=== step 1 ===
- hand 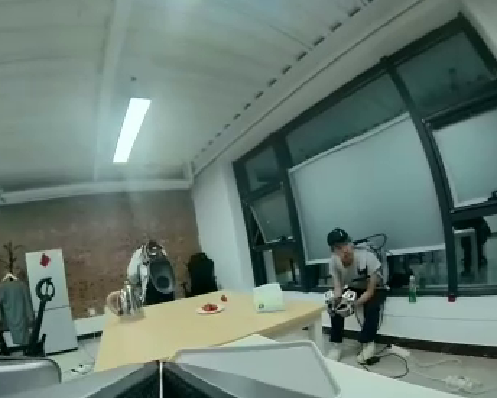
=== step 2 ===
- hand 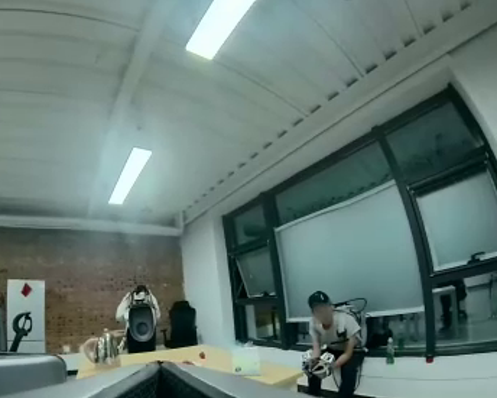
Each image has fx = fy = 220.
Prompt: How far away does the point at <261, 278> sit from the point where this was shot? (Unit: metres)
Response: 3.17 metres

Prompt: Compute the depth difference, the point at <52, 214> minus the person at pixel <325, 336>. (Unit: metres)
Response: 1.06 metres

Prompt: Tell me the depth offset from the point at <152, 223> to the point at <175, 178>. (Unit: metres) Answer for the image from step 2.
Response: -0.88 metres

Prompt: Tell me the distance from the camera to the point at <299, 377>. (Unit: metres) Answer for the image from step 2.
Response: 0.84 metres

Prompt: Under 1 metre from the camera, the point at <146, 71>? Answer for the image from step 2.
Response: Nope

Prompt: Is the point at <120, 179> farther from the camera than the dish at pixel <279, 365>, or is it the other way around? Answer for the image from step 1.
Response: The point at <120, 179>

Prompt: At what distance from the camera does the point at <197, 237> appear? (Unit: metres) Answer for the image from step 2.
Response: 3.83 metres

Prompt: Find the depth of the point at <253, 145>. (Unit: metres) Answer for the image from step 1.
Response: 3.50 metres

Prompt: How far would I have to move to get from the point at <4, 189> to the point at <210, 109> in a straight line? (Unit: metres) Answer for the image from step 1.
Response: 3.56 metres

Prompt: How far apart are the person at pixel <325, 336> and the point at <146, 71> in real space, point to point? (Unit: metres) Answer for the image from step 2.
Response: 2.58 metres

